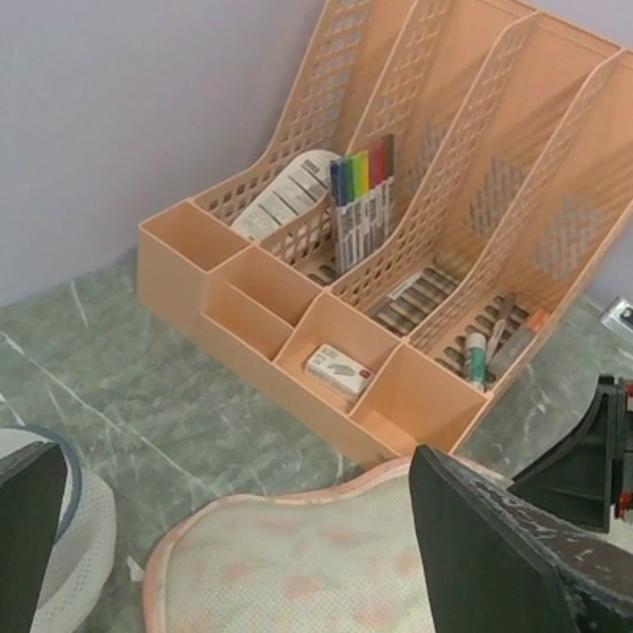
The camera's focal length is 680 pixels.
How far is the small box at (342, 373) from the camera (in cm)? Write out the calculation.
True size ≈ 5.2 cm
Opposite edges: (313, 354), (364, 387)
Size in pixels = √((364 − 313)² + (387 − 354)²) = 61 px
Depth = focal length × true size / size in pixels = 680 × 5.2 / 61 = 58.0 cm
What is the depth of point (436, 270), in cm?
76.2
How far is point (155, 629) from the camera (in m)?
0.435
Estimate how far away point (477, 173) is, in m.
0.703
